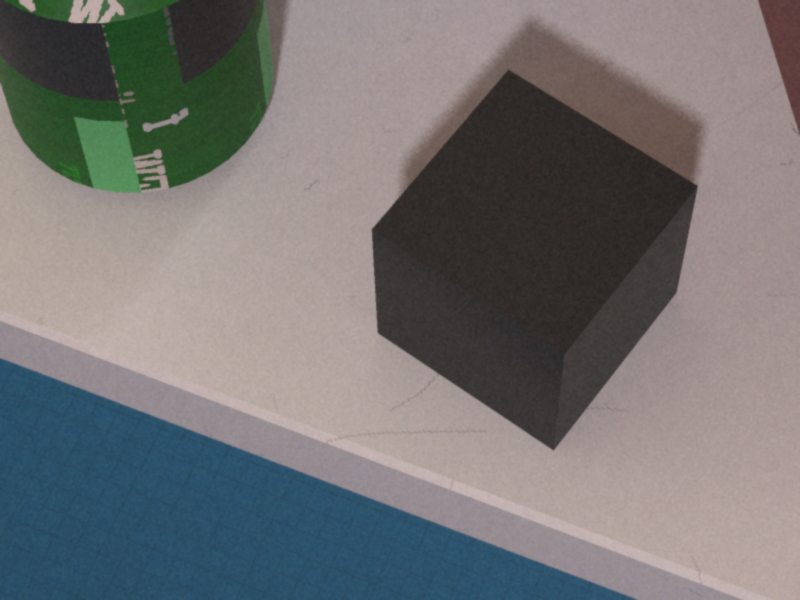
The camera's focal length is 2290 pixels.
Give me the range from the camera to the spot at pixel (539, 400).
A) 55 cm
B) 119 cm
A) 55 cm
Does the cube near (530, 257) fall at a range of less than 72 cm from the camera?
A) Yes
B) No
A) Yes
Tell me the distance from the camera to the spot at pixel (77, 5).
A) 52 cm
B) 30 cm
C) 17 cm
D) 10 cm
A) 52 cm
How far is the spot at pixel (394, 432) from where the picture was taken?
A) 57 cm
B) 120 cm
A) 57 cm
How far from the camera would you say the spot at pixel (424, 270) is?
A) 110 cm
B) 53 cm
B) 53 cm
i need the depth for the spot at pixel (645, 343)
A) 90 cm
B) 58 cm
B) 58 cm
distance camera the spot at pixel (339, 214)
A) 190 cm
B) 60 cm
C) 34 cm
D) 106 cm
B) 60 cm
